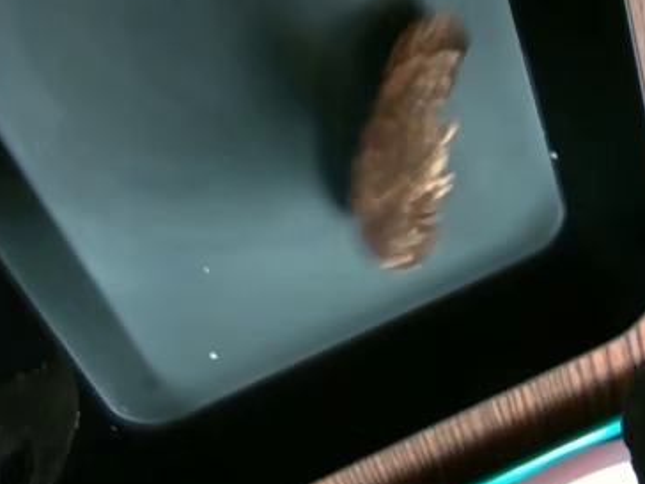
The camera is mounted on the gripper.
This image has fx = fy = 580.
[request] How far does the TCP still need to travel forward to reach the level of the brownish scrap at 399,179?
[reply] Around 84 mm forward.
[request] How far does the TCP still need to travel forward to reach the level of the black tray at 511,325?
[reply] Around 84 mm forward.
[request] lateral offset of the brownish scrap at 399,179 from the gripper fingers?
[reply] 15 mm right, more or less.
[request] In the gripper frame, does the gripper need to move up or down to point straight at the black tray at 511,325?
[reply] It's down in the gripper's frame.
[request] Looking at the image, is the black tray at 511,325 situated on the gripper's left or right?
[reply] Going by the photo, right.
